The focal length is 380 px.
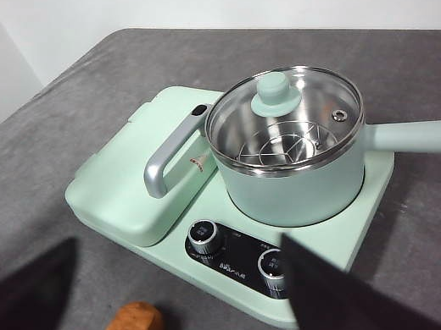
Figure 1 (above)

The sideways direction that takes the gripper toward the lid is right.
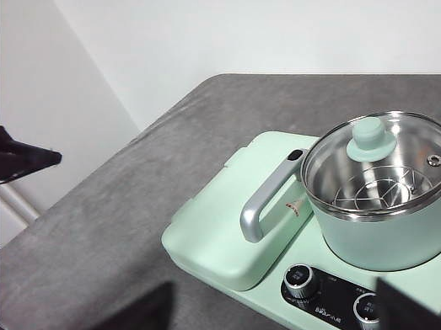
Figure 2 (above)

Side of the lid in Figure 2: right.
